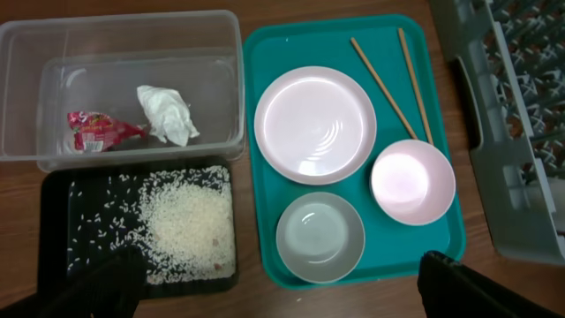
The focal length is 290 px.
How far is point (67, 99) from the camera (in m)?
0.45
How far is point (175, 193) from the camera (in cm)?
43.5
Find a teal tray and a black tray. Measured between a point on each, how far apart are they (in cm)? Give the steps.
Teal tray: at (287, 47), depth ≈ 47.5 cm
Black tray: at (64, 208), depth ≈ 42.3 cm
Gap in the image plane ≈ 42.3 cm
Depth gap = 47.5 − 42.3 = 5.2 cm
Total distance = √(gap in the image plane² + depth gap²) = √(42.3² + 5.2²) = 42.6 cm
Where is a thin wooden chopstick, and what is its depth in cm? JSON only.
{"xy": [401, 31], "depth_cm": 48.0}
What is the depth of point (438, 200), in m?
0.41
